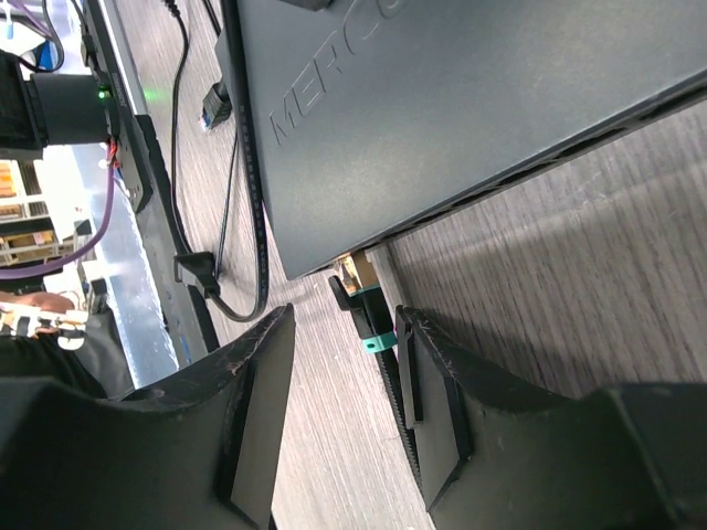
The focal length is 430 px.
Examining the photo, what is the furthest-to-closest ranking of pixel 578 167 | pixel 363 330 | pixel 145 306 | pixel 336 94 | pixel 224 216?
pixel 145 306 → pixel 224 216 → pixel 363 330 → pixel 336 94 → pixel 578 167

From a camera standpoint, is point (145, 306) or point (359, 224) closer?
point (359, 224)

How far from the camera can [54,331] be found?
89.3cm

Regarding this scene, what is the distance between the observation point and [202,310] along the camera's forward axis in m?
0.376

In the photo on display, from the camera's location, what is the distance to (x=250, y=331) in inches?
4.56

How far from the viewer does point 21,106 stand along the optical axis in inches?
13.99

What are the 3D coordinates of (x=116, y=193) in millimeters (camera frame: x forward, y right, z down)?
(523, -291, -86)

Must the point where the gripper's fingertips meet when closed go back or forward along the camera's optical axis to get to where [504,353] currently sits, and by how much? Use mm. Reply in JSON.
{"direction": "back", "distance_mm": 25}

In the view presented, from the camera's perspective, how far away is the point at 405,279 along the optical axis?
0.494 feet

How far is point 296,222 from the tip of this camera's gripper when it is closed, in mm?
37

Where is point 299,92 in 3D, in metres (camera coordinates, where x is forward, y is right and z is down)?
(0.132, -0.017, -0.053)

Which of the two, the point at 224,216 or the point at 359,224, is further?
the point at 224,216

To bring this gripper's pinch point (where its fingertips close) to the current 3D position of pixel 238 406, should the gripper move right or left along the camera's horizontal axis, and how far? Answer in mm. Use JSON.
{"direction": "left", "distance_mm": 20}

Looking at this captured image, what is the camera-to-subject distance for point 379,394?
18.0 centimetres

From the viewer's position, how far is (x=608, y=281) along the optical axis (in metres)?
0.097

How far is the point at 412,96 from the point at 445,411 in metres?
0.068

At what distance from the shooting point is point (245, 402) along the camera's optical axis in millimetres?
87

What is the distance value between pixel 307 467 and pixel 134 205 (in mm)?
314

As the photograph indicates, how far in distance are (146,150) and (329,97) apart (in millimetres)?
309

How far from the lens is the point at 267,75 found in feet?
0.475

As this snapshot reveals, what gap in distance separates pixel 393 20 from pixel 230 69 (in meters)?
0.085

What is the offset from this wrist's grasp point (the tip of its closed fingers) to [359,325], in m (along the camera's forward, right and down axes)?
(-0.003, 0.004, 0.003)

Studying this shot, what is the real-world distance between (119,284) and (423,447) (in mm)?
674

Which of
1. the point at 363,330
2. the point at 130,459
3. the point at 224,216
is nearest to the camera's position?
the point at 130,459

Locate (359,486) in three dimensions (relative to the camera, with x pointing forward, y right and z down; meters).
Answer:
(0.211, 0.002, 0.109)

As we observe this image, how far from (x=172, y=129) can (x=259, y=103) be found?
186 millimetres

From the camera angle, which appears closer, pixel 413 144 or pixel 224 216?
pixel 413 144
